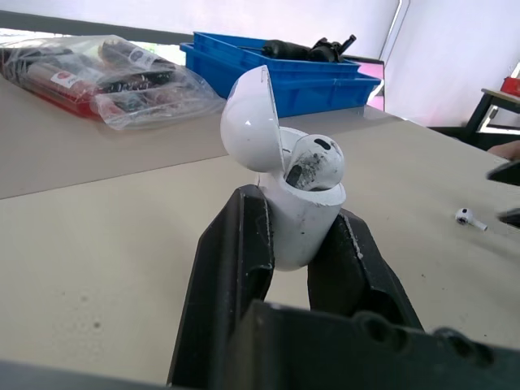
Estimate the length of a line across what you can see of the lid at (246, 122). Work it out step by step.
Physical span ≈ 1.3 cm
Endpoints: (220, 128), (277, 117)
Span in pixels = √((277 − 220)² + (128 − 117)²) = 58 px
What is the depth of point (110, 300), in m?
0.172
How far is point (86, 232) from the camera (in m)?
0.210
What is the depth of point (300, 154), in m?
0.072
